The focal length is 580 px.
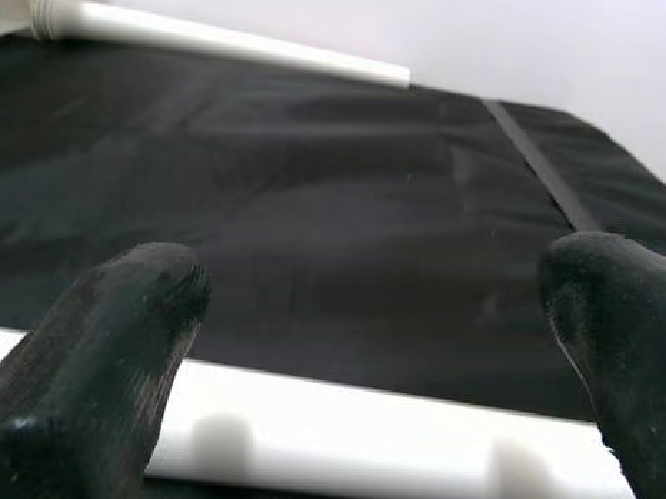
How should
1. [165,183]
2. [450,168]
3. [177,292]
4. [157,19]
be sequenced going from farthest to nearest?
[157,19] → [450,168] → [165,183] → [177,292]

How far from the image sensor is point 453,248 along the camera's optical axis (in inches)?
11.01

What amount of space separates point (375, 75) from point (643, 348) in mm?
537

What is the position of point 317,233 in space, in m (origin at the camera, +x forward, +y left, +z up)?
(0.269, 0.007, 0.008)

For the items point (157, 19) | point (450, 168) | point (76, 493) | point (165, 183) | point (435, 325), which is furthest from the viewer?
point (157, 19)

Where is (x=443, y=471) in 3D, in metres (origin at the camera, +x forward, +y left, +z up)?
(0.146, -0.027, -0.054)

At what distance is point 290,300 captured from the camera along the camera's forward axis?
0.215 m

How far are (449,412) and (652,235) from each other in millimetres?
242

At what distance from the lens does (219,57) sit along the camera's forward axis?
55.5cm

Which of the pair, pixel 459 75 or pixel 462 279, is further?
pixel 459 75

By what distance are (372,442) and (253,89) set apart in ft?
1.307

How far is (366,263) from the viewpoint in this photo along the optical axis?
248 millimetres

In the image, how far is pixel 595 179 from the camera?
41.5 centimetres

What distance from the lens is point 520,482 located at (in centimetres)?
14.8

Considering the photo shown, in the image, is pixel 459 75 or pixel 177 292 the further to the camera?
pixel 459 75

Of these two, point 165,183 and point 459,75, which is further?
point 459,75

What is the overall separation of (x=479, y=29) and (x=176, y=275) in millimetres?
566

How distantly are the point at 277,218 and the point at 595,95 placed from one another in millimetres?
456

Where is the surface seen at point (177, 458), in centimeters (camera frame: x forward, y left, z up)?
(14.4, 3.8, -5.0)

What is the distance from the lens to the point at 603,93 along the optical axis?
59.0cm

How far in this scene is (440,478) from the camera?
14.6 cm

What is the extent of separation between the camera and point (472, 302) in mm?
234

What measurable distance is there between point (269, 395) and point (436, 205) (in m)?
0.198
